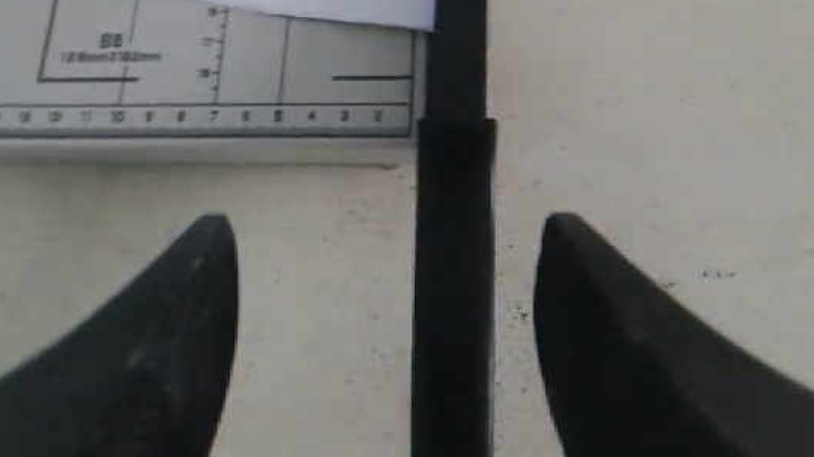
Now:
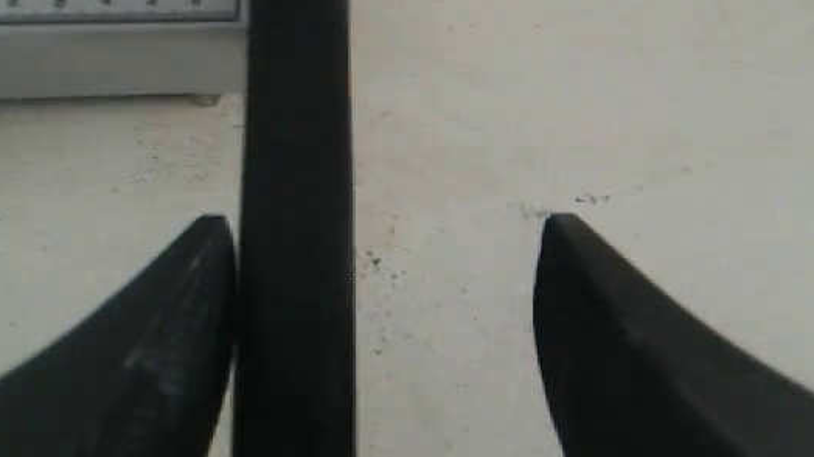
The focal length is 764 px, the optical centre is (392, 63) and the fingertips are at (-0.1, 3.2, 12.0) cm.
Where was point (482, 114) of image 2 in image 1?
[622, 187]
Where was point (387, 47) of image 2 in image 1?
[539, 118]
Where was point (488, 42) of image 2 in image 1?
[632, 117]
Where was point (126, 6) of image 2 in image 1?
[326, 122]
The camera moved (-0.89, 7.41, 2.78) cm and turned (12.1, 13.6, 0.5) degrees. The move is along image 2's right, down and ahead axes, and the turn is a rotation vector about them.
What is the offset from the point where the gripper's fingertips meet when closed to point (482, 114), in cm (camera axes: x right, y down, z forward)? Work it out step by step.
Same point in image 1: (622, 187)
Lens distortion: small
With the camera's turn undone = (622, 187) rotated by (-12.1, -13.6, -0.5) degrees = (443, 351)
Parallax in y = 351 - 114 = 237 px
Pixels from centre = 351 - 63 = 288 px
Depth = (focal length * move down - pixels from centre * move ahead) / parallax = (764 * 7.41 - 288 * 2.78) / 237 = (5661.24 - 800.64) / 237 = 4860.6 / 237 = 20.5 cm
Right of the camera = (x - centre x) * depth / focal length = (482 - 392) * 20.5 / 764 = 2.4 cm
Down from the camera = (y - centre y) * depth / focal length = (114 - 63) * 20.5 / 764 = 1.4 cm
Offset = (right, down, depth) - fingertips = (2.4, 1.4, 20.5) - (-0.1, 3.2, 12.0) = (2.5, -1.8, 8.5) cm
Would closing now pinch that exact spot? no
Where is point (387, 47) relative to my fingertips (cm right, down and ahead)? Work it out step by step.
Same point in image 1: (539, 118)
Lens distortion: small
With the camera's turn undone = (539, 118) rotated by (-12.1, -13.6, -0.5) degrees = (358, 283)
Parallax in y = 283 - 47 = 236 px
Pixels from centre = 283 - 63 = 220 px
Depth = (focal length * move down - pixels from centre * move ahead) / parallax = (764 * 7.41 - 220 * 2.78) / 236 = (5661.24 - 611.6) / 236 = 5049.64 / 236 = 21.4 cm
Right of the camera = (x - centre x) * depth / focal length = (387 - 392) * 21.4 / 764 = -0.1 cm
Down from the camera = (y - centre y) * depth / focal length = (47 - 63) * 21.4 / 764 = -0.4 cm
Offset = (right, down, depth) - fingertips = (-0.1, -0.4, 21.4) - (-0.1, 3.2, 12.0) = (0.0, -3.6, 9.4) cm
Would closing now pinch that exact spot? no
